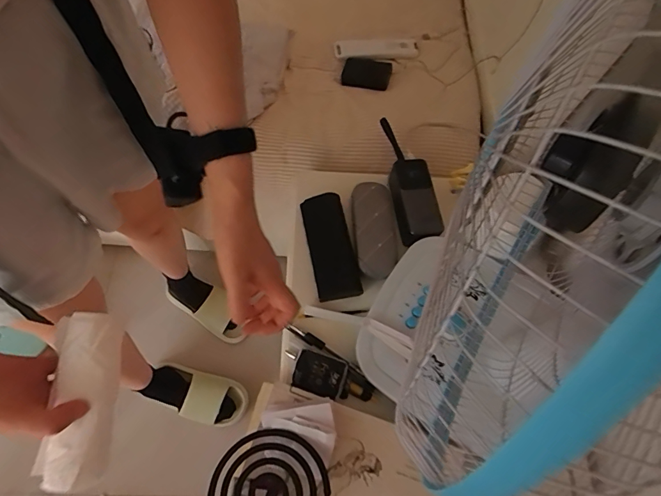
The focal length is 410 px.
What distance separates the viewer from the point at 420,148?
2.376 ft

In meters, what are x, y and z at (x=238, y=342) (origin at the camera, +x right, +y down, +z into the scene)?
(-0.246, 0.253, 1.096)

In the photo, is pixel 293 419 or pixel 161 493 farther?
pixel 161 493

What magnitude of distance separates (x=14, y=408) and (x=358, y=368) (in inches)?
14.84

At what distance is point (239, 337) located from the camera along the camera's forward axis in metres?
1.042

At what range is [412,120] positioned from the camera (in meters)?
0.747

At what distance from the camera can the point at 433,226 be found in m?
0.612

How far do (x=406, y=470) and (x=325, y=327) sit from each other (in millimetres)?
201

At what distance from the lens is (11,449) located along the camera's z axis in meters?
0.937

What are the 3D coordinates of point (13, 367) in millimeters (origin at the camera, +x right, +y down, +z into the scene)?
(-260, 98, 337)

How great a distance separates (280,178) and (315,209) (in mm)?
102

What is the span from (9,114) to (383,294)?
450 mm

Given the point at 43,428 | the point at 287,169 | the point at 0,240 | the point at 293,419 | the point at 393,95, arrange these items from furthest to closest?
the point at 393,95 → the point at 287,169 → the point at 293,419 → the point at 0,240 → the point at 43,428

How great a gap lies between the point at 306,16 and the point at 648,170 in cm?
81.6

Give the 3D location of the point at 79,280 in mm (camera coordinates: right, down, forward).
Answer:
(-314, 40, 514)

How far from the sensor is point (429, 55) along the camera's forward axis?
844 mm

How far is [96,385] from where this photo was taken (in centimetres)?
32.8

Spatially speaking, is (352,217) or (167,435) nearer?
(352,217)

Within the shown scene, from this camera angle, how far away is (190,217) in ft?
2.976

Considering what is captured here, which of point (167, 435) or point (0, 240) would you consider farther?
point (167, 435)

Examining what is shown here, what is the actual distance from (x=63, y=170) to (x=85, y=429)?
0.235 metres

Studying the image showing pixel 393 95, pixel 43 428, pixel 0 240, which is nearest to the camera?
pixel 43 428

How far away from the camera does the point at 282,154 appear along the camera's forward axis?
727mm
